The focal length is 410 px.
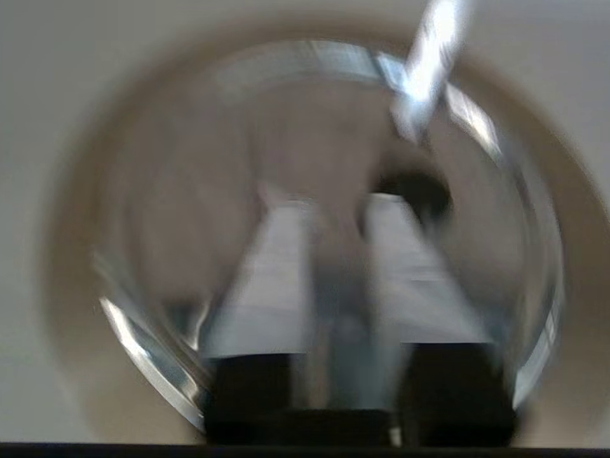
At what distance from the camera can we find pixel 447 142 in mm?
262

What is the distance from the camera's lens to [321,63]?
0.28 meters

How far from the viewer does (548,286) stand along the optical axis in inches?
8.69

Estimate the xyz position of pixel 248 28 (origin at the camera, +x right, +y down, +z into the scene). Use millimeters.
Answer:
(-40, -142, 293)

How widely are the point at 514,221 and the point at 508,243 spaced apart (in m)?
0.01

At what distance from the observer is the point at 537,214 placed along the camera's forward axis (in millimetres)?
240

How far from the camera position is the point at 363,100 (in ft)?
0.88

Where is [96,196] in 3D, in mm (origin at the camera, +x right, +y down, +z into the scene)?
(-113, -17, 222)

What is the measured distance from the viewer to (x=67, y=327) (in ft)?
0.63

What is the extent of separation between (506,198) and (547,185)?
1.17 inches

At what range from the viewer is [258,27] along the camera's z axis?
0.985 ft

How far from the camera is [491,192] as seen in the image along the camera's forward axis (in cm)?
24.7

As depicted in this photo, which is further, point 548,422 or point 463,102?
point 463,102

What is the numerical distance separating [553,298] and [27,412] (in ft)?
0.86

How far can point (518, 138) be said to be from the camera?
0.26m

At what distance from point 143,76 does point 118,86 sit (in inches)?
0.67

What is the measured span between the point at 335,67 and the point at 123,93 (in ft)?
0.45

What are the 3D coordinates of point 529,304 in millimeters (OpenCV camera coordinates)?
(117, 39, 215)

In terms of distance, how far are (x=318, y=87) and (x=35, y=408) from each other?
0.23m

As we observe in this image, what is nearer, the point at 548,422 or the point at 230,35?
the point at 548,422
